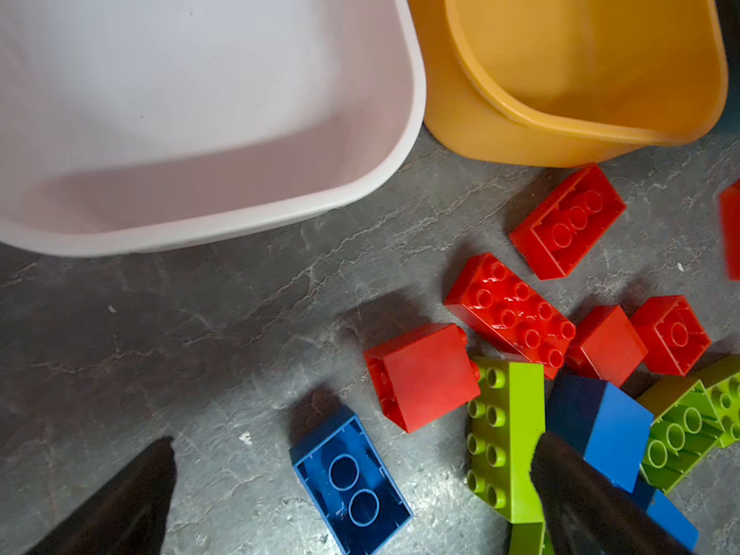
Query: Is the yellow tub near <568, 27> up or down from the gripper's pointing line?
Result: Up
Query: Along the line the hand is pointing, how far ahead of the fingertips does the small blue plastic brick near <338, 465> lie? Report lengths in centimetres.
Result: 4.0 cm
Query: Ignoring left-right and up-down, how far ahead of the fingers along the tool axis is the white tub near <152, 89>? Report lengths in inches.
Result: 5.1 in
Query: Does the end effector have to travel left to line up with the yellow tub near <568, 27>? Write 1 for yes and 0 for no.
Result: 0
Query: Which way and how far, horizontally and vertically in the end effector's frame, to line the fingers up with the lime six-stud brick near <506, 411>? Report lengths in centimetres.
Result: Right 7.2 cm; down 5.0 cm
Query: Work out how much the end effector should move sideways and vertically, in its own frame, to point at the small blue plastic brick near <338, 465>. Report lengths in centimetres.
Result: Left 0.6 cm; down 6.0 cm
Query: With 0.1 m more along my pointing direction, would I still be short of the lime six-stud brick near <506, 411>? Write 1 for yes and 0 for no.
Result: 0
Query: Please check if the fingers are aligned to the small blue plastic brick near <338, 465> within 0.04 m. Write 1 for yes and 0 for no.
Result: 0
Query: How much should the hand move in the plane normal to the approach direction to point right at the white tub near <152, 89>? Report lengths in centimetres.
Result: Left 9.6 cm; up 7.4 cm
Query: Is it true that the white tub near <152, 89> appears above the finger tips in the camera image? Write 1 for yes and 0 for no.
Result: 1
